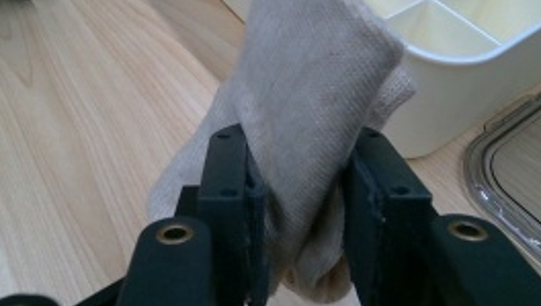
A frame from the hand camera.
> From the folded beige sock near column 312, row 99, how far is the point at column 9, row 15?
0.293 meters
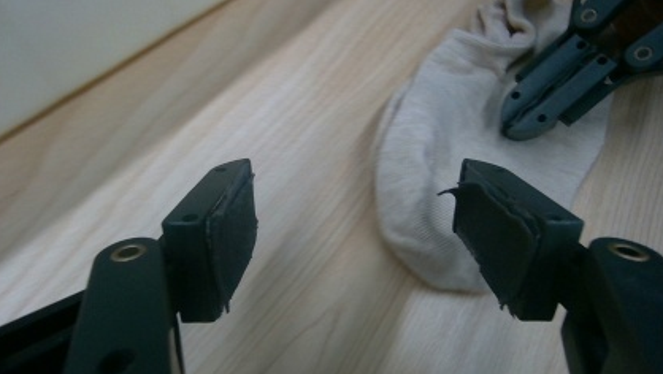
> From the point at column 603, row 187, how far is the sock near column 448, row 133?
0.077 meters
